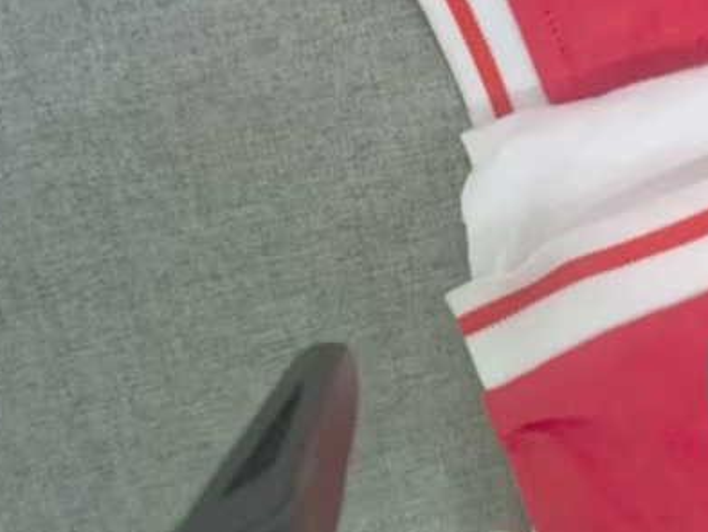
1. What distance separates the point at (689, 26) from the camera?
~15.5 centimeters
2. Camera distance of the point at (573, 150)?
~15.0 centimeters
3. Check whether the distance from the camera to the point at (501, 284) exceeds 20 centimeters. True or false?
false
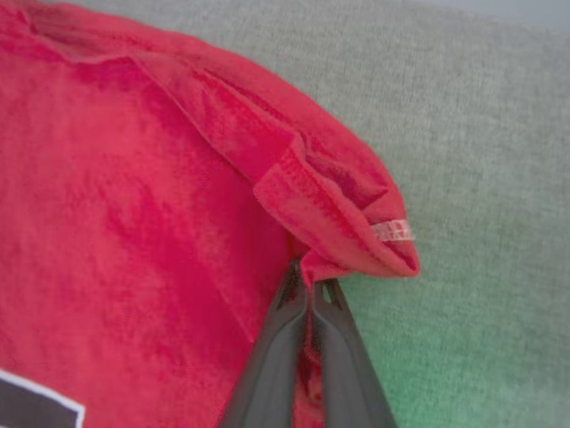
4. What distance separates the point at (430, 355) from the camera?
~12.1 centimeters
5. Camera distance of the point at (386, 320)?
~12.3 centimeters
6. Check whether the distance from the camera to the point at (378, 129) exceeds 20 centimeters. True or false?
false
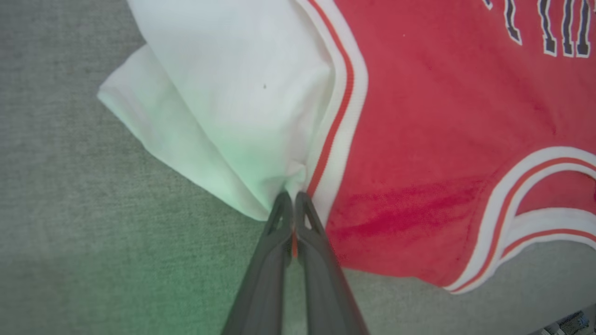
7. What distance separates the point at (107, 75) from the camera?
~9.1 centimeters
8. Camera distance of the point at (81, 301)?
~8.9 centimeters
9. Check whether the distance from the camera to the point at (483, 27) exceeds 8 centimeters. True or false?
true
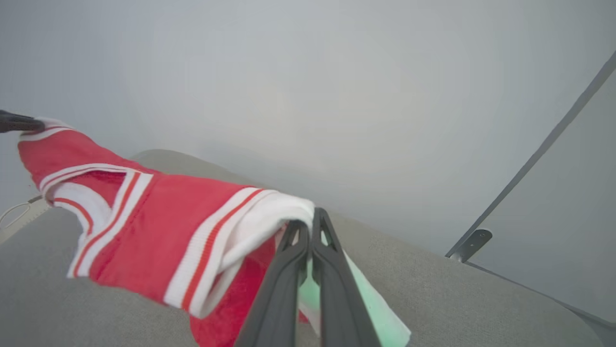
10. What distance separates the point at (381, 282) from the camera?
~38.8 centimeters
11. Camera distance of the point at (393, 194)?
~62.5 centimeters
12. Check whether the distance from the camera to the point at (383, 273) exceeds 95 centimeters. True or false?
false
